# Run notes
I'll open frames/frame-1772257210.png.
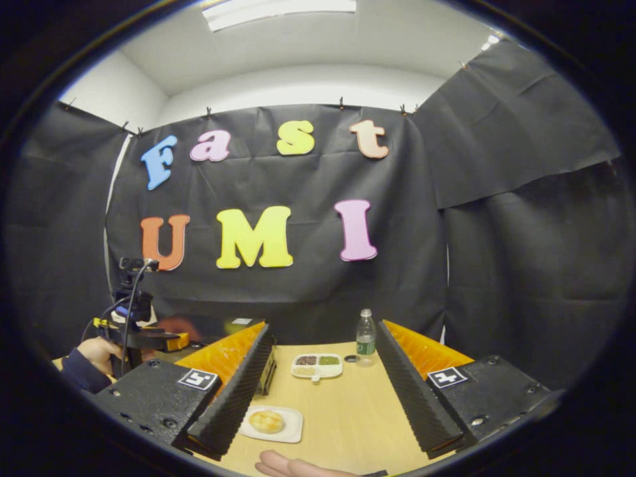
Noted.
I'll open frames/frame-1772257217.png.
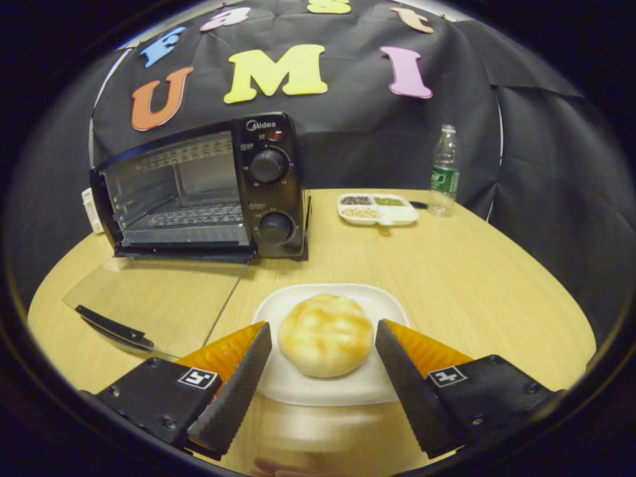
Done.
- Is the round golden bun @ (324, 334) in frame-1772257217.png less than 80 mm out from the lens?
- No
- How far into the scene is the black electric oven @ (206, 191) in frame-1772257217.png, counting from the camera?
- Approximately 385 mm
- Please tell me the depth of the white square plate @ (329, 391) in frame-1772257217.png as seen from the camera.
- Approximately 115 mm
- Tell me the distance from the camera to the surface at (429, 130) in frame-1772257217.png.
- Approximately 588 mm
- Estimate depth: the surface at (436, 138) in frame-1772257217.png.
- Approximately 601 mm
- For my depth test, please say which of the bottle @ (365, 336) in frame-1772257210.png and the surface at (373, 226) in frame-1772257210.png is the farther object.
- The surface at (373, 226) in frame-1772257210.png
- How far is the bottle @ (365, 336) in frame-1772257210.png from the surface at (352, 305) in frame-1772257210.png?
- Approximately 335 mm
